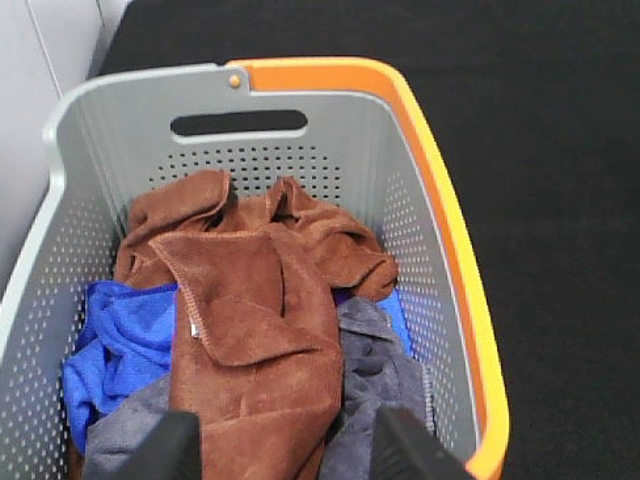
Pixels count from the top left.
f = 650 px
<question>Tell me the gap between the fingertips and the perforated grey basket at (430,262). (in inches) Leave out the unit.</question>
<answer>12.3</answer>
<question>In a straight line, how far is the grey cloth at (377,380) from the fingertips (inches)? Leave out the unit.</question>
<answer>12.9</answer>
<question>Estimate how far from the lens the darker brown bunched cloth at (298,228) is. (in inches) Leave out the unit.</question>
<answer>21.6</answer>
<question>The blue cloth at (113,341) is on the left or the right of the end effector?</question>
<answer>left</answer>
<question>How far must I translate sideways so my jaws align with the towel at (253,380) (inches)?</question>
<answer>left: 0.6</answer>
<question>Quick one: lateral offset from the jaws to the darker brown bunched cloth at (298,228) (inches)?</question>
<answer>right: 0.8</answer>
